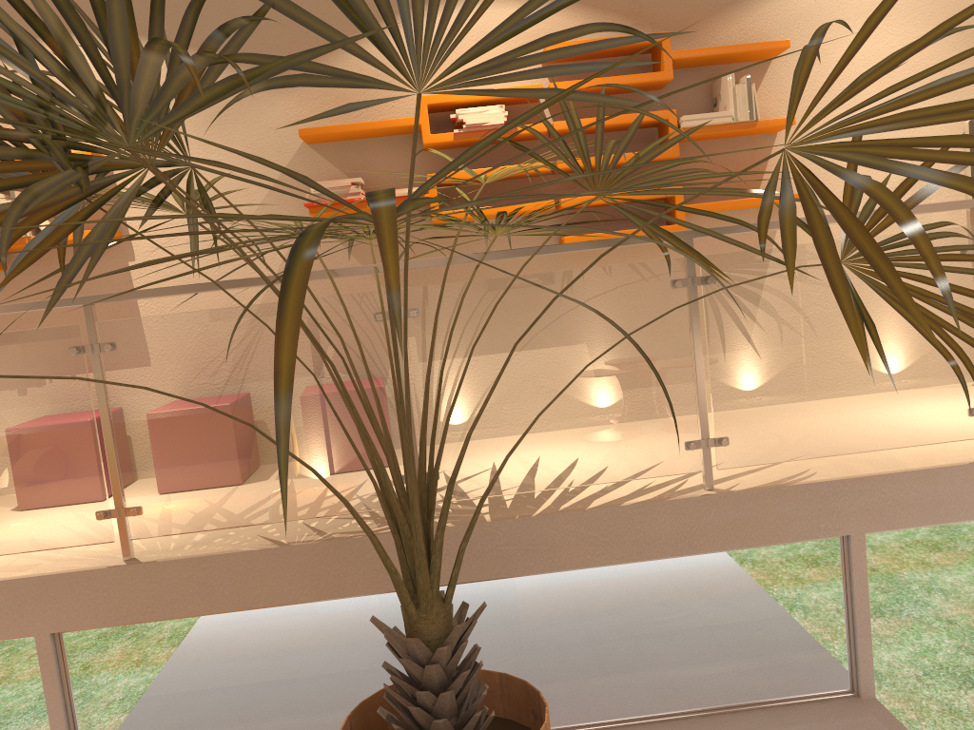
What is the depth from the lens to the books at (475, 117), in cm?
400.5
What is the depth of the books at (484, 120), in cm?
400.5
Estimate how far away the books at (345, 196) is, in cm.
399.3
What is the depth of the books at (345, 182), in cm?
399.8
